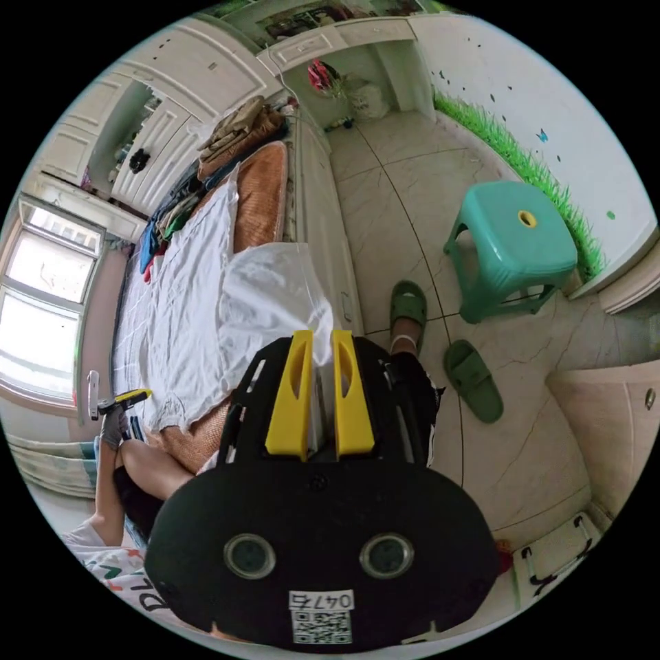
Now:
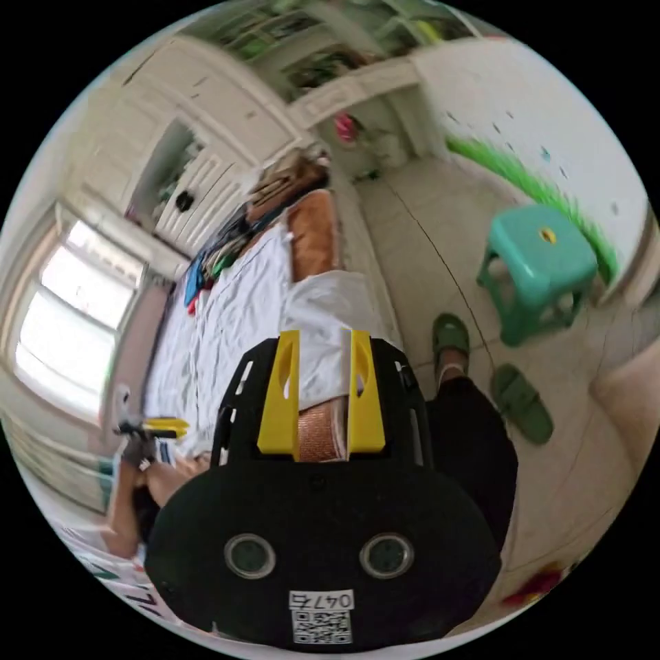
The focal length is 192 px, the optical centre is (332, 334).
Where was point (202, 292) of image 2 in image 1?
[156, 257]
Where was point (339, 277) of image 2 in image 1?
[277, 250]
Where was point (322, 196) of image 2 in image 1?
[276, 149]
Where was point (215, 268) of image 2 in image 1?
[167, 230]
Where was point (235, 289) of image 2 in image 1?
[185, 254]
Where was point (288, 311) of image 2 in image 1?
[225, 286]
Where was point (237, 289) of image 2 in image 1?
[187, 254]
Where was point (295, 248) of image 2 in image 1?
[239, 211]
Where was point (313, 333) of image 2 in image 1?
[246, 314]
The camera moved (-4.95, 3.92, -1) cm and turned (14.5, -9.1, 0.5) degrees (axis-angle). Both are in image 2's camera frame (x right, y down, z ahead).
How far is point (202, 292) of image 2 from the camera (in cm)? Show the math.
Same point in image 1: (156, 257)
Lens distortion: too large to triangulate
Depth by eye ≈ 72.4 cm
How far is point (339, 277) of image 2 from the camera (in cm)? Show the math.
Same point in image 1: (277, 250)
Lens distortion: too large to triangulate
Depth by eye ≈ 30.4 cm
